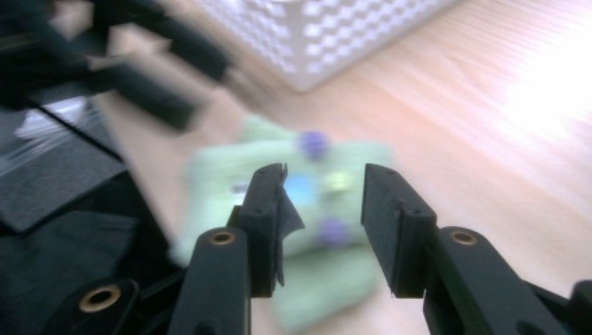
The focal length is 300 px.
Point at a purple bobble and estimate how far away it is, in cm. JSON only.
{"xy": [313, 143], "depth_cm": 15.7}
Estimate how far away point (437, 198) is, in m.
0.186
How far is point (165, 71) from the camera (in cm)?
28.8
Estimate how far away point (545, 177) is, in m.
0.185
